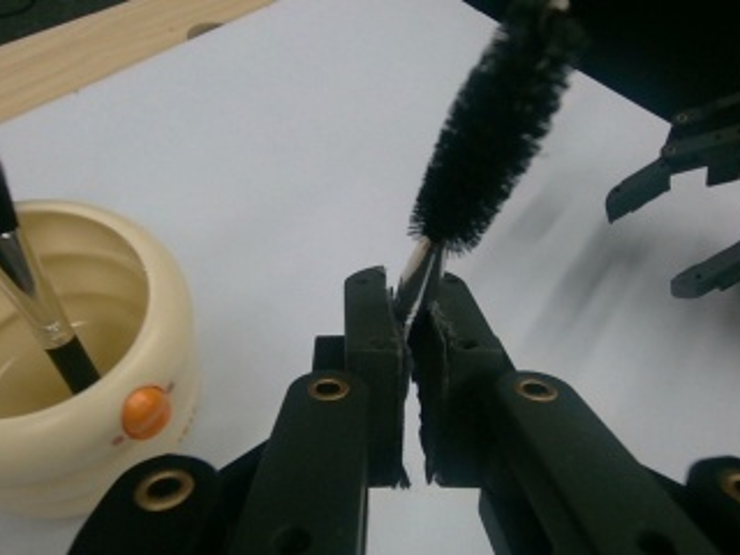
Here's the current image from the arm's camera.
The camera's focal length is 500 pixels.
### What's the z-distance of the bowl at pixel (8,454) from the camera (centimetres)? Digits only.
14.1

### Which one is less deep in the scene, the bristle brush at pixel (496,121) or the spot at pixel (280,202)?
bristle brush at pixel (496,121)

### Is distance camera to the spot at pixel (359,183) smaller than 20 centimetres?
no

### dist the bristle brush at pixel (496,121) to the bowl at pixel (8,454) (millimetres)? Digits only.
158

